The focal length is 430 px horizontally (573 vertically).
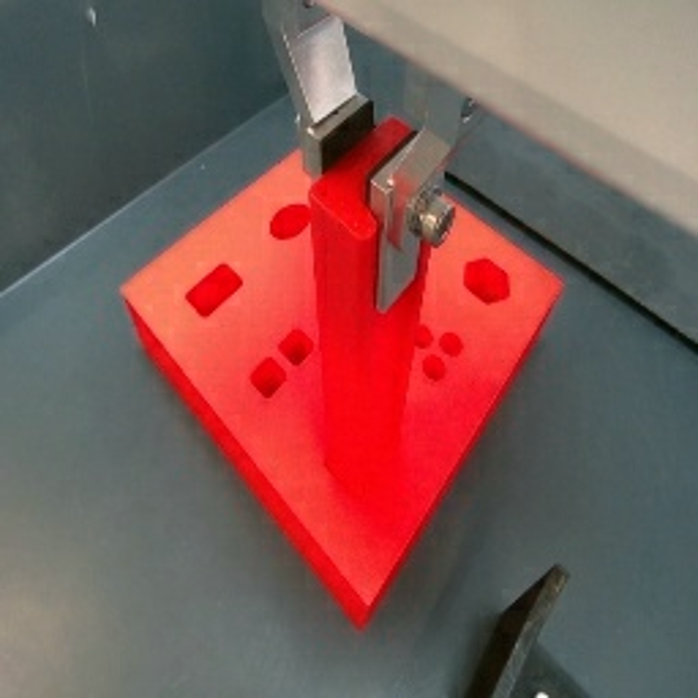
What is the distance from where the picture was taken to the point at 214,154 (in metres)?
0.450

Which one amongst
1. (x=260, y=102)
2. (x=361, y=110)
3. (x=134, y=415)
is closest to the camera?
(x=361, y=110)

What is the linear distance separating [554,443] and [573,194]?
0.599 feet

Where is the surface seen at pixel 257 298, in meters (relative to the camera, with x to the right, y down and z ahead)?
(-0.057, -0.026, 0.293)

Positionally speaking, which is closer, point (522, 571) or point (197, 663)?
point (197, 663)

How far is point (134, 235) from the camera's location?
0.389 meters

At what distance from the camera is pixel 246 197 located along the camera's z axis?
1.120ft

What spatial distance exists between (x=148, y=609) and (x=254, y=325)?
14.1cm

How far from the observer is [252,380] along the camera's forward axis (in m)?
0.265

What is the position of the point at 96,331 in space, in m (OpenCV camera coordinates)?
(-0.195, -0.010, 0.337)

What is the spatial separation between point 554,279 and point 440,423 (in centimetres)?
13.6

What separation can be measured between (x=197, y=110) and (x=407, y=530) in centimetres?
37.5

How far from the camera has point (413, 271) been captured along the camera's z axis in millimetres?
142

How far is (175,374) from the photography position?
11.33 inches

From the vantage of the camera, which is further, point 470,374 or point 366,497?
point 470,374

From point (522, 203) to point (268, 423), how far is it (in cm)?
29.9

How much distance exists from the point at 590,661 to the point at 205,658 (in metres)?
0.219

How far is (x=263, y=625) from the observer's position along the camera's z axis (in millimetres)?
244

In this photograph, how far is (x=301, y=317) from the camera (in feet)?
0.940

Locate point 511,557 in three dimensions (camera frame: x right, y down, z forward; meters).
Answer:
(0.108, 0.099, 0.268)

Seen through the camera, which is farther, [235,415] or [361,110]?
[235,415]

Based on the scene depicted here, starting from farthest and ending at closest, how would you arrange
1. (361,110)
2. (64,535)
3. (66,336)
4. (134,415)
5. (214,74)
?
(214,74) → (66,336) → (134,415) → (64,535) → (361,110)

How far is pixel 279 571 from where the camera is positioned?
0.258 m
